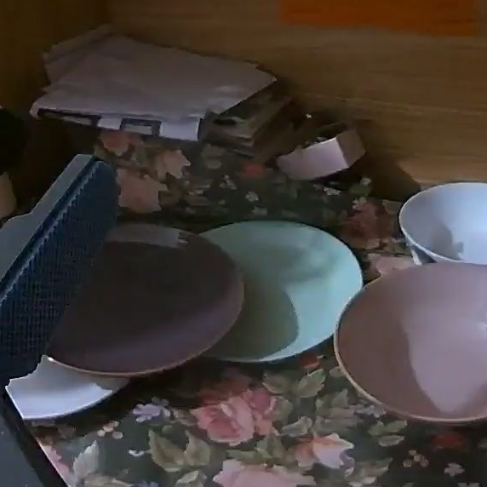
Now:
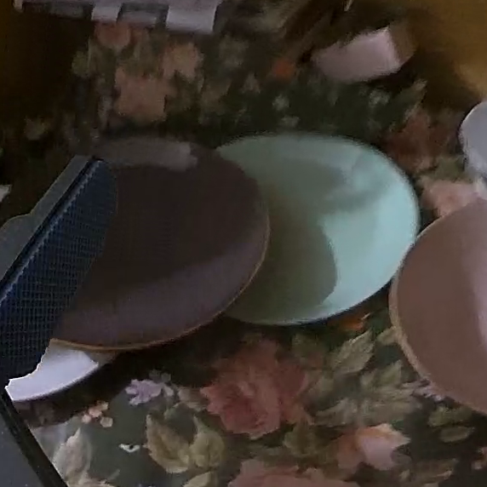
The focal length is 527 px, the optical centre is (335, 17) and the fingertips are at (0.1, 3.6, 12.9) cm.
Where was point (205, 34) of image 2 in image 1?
[191, 142]
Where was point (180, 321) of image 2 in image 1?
[172, 355]
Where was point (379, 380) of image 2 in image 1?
[330, 403]
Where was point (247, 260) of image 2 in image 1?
[226, 312]
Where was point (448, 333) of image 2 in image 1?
[384, 365]
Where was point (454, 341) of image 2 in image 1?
[389, 371]
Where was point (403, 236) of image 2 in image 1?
[348, 295]
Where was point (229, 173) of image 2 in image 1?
[211, 250]
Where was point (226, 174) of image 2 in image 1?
[208, 250]
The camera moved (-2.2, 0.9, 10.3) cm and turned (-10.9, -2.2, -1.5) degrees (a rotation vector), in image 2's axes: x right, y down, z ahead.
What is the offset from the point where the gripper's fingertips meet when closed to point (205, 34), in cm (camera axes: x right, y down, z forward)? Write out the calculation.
In image 1: (191, 142)
Lens distortion: small
With the camera's turn undone = (191, 142) rotated by (10.9, 2.2, 1.5) degrees = (214, 35)
Parallax in x = 214 - 205 = 9 px, too small to triangulate
Depth ~ 37.7 cm
Right of the camera ~ -9.5 cm
Down from the camera ~ 1.3 cm
From the fingertips = (right, down, depth) - fingertips = (-9.5, 1.3, 37.7) - (0.1, 3.6, 12.9) = (-9.6, -2.3, 24.8) cm
Between the fingers? no
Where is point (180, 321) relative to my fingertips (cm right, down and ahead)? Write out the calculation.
In image 1: (172, 355)
Lens distortion: too large to triangulate
Depth ~ 24.1 cm
Right of the camera ~ -8.4 cm
Down from the camera ~ 16.4 cm
From the fingertips = (right, down, depth) - fingertips = (-8.4, 16.4, 24.1) - (0.1, 3.6, 12.9) = (-8.5, 12.8, 11.2) cm
Between the fingers? no
